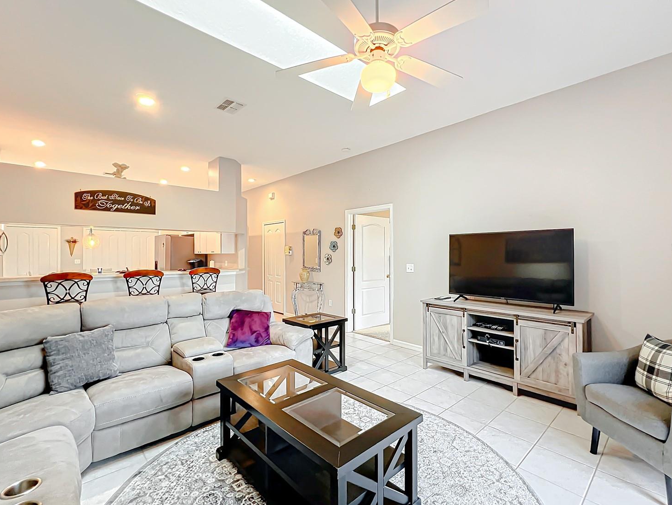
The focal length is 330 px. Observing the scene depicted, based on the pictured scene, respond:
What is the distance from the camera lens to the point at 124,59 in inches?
108

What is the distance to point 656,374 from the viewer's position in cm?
204

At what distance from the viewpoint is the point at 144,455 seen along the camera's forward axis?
234cm

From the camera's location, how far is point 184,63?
281 cm

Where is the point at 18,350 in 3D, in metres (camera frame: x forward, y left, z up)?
(2.39, 2.23, -0.68)

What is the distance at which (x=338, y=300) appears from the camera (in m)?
6.06

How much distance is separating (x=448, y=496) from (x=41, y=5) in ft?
13.0

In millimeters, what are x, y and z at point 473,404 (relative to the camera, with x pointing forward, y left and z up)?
(3074, -1313, -1440)

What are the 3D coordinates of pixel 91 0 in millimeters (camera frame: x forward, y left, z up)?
(2114, 1564, 1615)

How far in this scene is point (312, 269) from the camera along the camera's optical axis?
663 centimetres

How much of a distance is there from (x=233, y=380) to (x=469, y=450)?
175cm

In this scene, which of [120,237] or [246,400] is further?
[120,237]

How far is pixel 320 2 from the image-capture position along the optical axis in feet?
6.92

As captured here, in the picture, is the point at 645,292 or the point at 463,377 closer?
the point at 645,292

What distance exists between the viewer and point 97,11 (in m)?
2.21

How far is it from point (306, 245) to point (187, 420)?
4.45 m

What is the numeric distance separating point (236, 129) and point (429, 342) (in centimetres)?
368

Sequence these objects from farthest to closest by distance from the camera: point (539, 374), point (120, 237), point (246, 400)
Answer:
point (120, 237)
point (539, 374)
point (246, 400)

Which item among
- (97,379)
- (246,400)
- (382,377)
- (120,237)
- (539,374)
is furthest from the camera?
(120,237)

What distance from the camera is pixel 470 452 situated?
2.31 m

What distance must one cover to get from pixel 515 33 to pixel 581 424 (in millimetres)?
3173

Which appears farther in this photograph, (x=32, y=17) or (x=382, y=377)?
(x=382, y=377)

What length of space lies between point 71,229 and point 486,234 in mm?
7999
